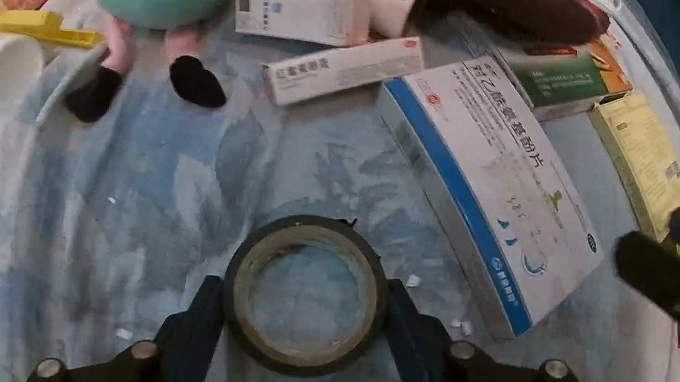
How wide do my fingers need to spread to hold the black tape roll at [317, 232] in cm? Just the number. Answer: 5.4
